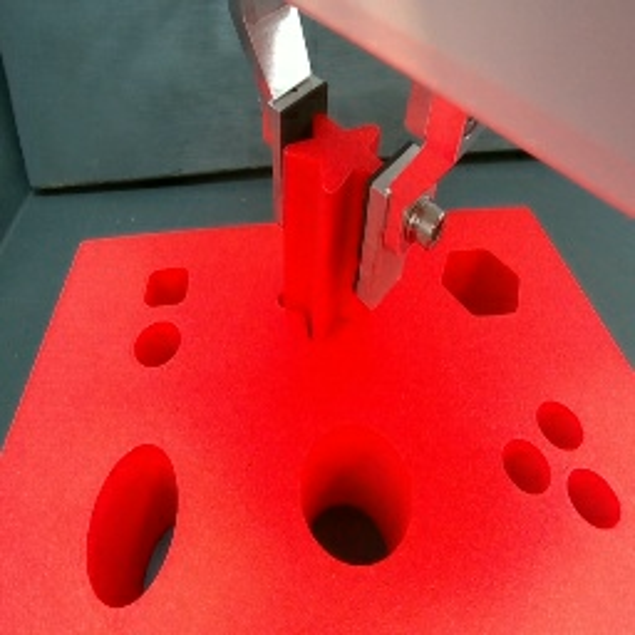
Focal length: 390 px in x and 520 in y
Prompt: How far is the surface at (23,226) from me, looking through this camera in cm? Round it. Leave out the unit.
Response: 28

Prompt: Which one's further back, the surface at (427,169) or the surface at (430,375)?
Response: surface at (430,375)

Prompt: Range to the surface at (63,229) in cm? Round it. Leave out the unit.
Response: 28

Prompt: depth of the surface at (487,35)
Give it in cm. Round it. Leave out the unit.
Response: 6

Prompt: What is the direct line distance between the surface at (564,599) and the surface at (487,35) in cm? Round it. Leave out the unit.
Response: 11

